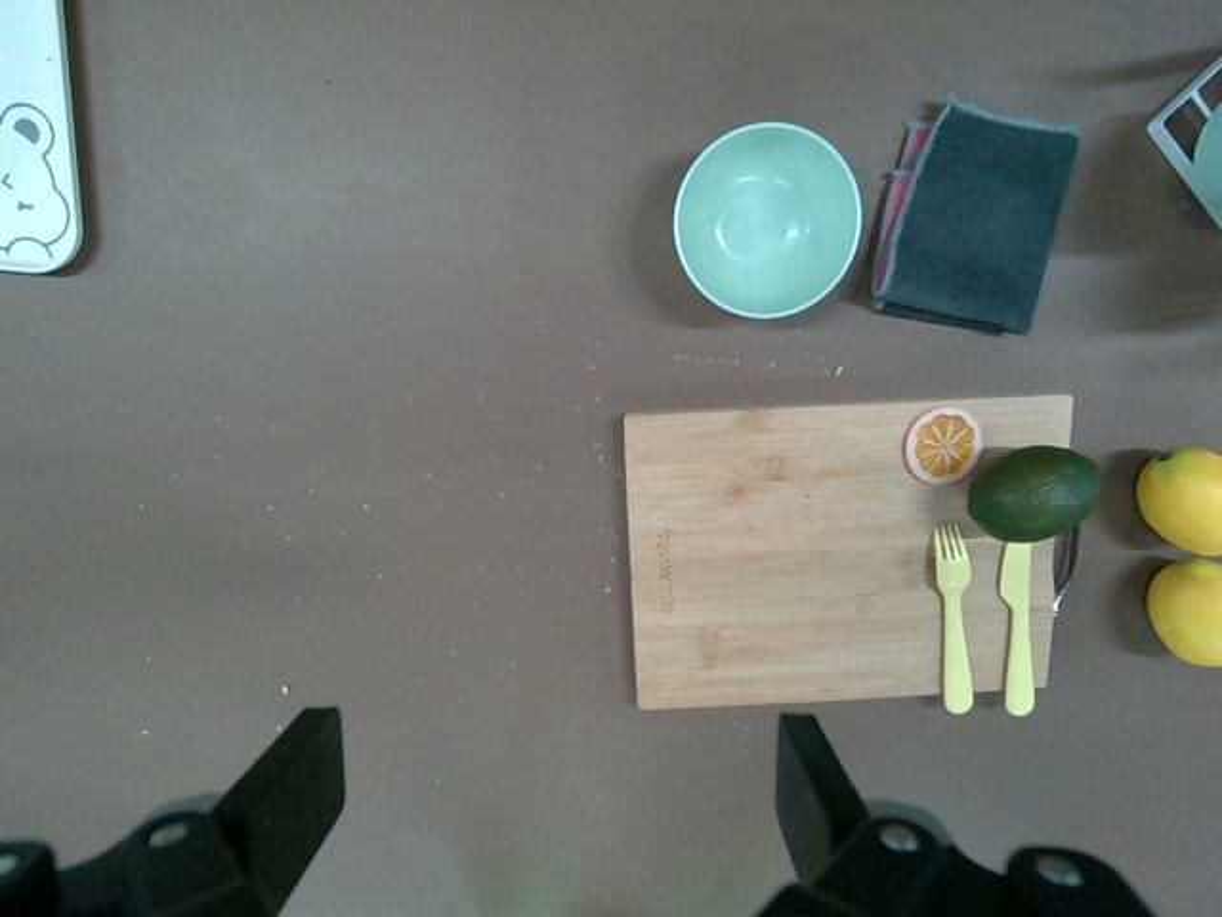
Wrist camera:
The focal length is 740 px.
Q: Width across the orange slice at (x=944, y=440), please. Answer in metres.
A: ~0.057 m
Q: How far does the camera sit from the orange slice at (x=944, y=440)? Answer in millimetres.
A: ~531 mm
